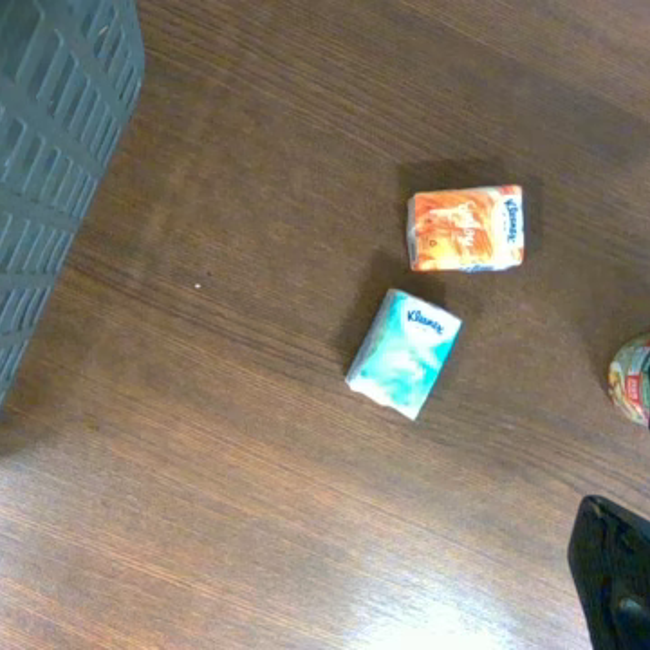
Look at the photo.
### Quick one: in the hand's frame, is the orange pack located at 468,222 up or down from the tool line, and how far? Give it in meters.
0.039 m down

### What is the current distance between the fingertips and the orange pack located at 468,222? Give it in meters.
0.341 m

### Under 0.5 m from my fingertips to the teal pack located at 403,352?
yes

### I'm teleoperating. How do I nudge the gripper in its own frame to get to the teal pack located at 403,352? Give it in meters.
0.078 m right, then 0.116 m down, then 0.274 m forward

